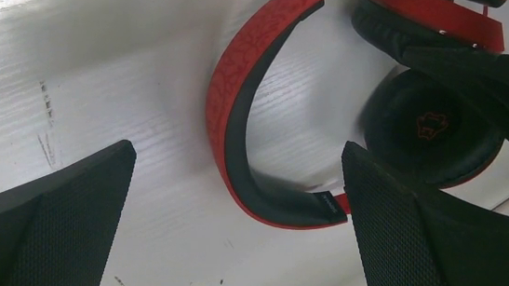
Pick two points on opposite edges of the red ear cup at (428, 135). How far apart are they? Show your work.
Physical span ≈ 8.9 cm
Edges: (373, 94), (478, 172)
Apparent span = sqrt((478 - 373)^2 + (172 - 94)^2) = 131 px
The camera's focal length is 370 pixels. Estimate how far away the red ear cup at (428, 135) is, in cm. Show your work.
Distance = focal length * physical span / apparent span = 370 * 8.9 / 131 = 25.1 cm
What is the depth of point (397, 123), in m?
0.260
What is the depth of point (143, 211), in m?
0.230
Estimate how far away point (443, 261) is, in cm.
7.6
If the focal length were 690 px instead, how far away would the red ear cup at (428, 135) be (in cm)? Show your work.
Distance = focal length * physical span / apparent span = 690 * 8.9 / 131 = 46.9 cm
